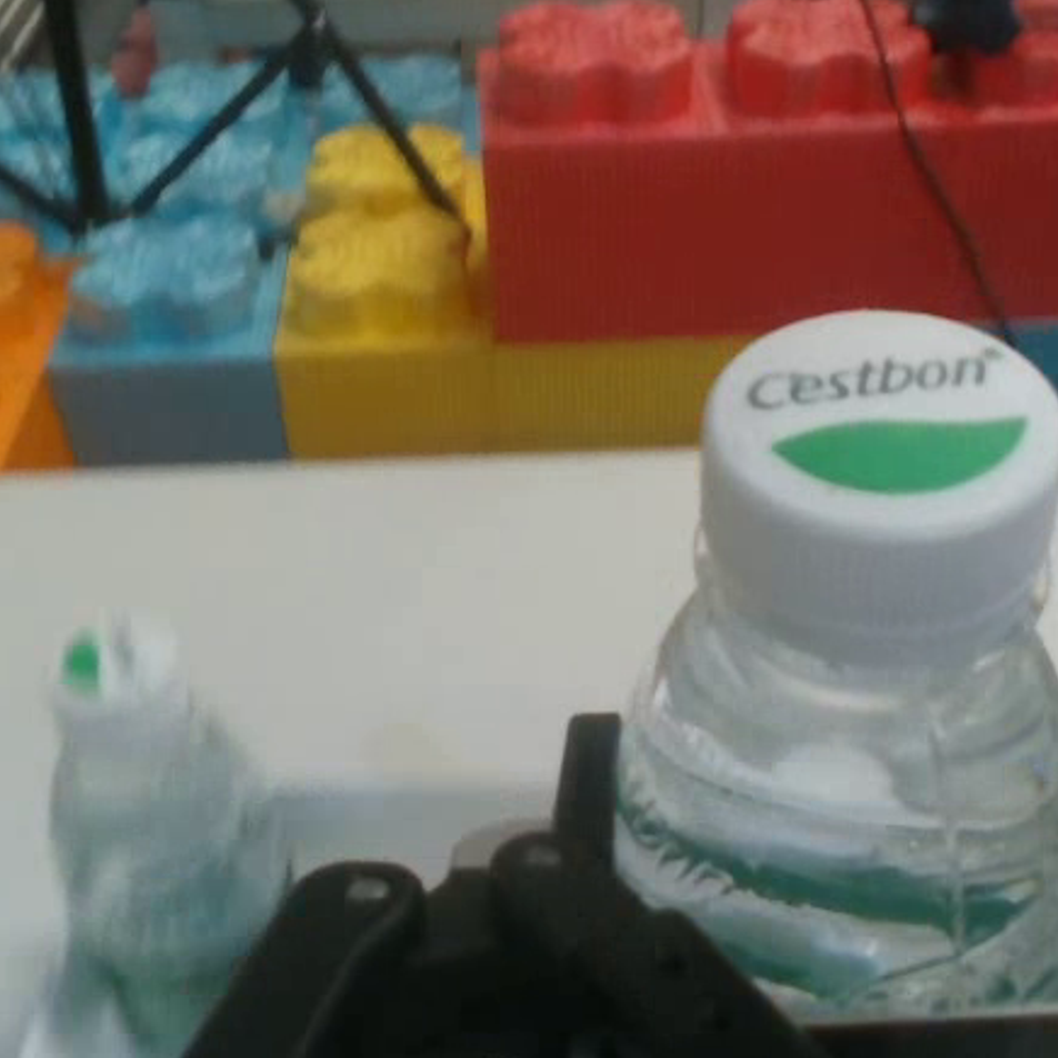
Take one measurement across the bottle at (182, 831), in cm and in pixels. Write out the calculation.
Actual span ~ 5.9 cm
Opposite edges: (55, 856), (279, 813)
Span in pixels = sqrt((279 - 55)**2 + (856 - 813)**2) = 228 px
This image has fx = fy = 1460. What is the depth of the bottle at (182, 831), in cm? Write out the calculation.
Distance = focal length * actual span / span in pixels = 1460 * 5.9 / 228 = 37.8 cm
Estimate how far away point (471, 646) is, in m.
0.624
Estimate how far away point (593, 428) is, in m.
1.031
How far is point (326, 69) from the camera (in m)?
1.283
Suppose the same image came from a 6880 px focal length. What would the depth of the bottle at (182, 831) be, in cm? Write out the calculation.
Distance = focal length * actual span / span in pixels = 6880 * 5.9 / 228 = 178.0 cm
